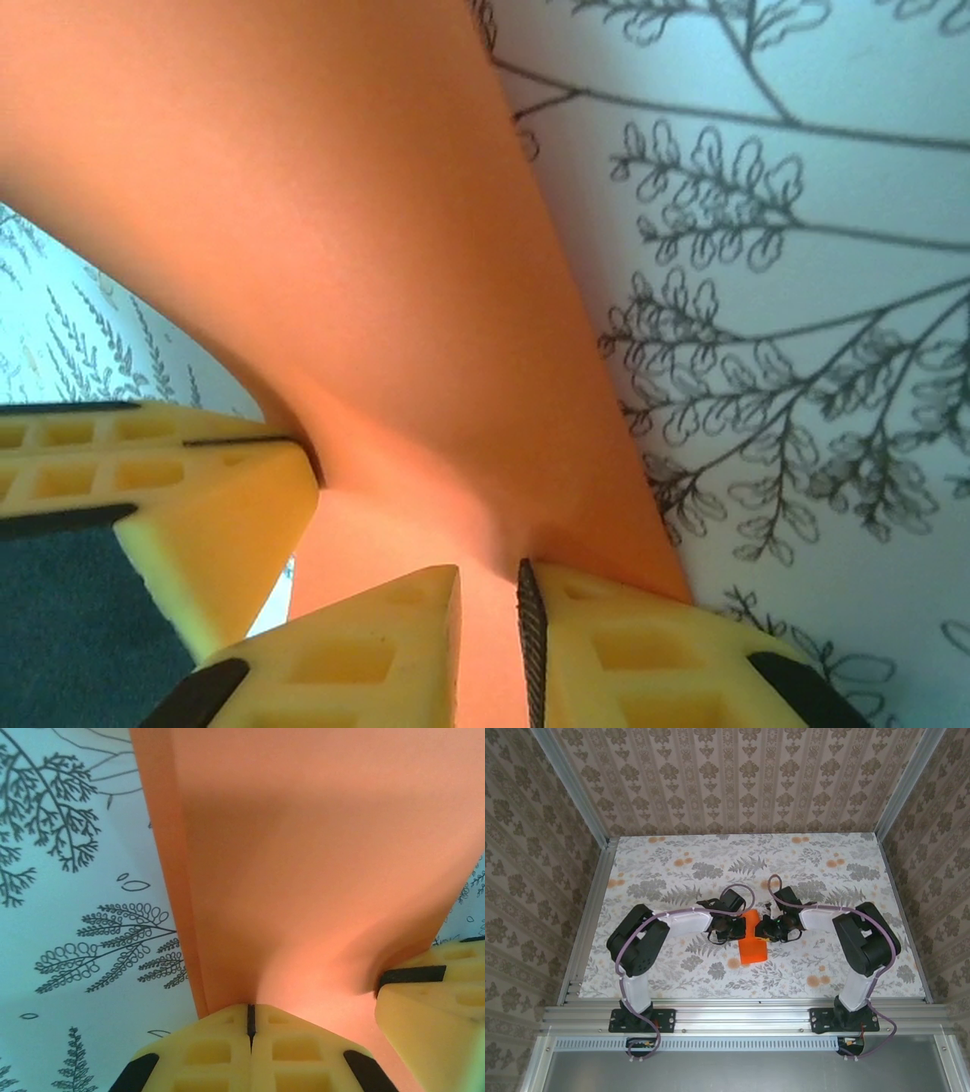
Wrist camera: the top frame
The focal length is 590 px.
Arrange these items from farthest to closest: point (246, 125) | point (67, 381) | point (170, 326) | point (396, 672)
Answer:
point (67, 381)
point (170, 326)
point (246, 125)
point (396, 672)

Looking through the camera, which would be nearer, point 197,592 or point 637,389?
point 637,389

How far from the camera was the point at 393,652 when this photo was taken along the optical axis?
0.231 feet

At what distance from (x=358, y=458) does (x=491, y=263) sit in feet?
0.178

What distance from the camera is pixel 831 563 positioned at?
0.062 meters

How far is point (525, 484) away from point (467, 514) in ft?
0.057

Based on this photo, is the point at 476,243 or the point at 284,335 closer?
the point at 476,243

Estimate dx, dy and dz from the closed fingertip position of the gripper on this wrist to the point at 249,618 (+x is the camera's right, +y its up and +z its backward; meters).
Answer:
(-0.044, -0.010, -0.011)

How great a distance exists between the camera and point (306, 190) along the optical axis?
3.16 inches

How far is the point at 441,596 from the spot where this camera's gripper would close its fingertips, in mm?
19

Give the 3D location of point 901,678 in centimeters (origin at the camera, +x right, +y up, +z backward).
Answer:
(4.3, -3.3, -6.1)

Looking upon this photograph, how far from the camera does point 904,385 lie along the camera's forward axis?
5.2 cm

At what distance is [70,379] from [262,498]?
0.544ft

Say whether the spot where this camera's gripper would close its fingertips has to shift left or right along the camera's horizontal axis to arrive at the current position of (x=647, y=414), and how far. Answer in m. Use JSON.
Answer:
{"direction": "right", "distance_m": 0.017}

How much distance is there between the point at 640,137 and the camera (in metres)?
0.059

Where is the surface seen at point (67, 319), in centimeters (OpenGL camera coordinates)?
(-14.4, 1.5, -19.9)

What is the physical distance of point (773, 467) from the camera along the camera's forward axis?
0.204ft

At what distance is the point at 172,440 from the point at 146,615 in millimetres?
33

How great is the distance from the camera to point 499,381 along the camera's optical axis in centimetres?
7.6

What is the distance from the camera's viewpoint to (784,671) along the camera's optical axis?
0.193 feet

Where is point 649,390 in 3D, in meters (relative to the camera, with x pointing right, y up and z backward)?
(0.018, -0.003, -0.068)

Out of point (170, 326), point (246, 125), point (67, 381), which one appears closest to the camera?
point (246, 125)

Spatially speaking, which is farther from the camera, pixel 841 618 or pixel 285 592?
pixel 285 592

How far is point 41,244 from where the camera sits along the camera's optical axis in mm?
190

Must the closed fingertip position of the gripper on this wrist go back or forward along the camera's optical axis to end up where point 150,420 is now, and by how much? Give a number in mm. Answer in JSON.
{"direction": "forward", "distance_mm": 26}
